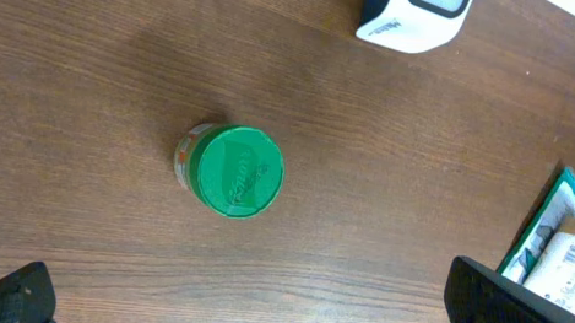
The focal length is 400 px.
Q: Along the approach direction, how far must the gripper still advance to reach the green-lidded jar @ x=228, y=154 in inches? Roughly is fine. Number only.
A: 7
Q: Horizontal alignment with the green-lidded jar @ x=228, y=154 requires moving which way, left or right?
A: left
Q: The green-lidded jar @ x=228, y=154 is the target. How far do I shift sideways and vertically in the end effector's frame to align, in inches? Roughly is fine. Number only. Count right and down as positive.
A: (-1, 2)
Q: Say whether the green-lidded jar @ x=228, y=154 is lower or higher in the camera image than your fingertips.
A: higher
